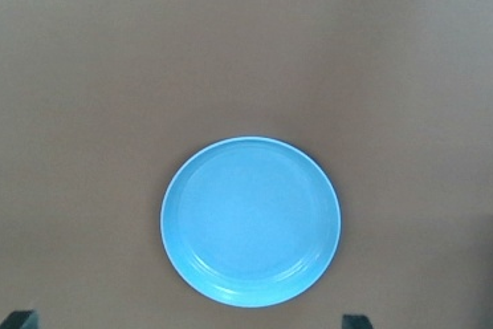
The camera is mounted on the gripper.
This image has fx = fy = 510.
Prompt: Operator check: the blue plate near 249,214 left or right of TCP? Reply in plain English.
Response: The lateral correction needed for the blue plate near 249,214 is to the right.

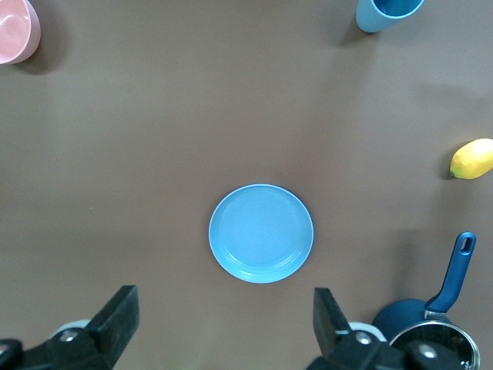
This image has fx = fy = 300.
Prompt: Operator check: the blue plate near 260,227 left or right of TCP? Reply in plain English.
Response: The lateral correction needed for the blue plate near 260,227 is to the right.

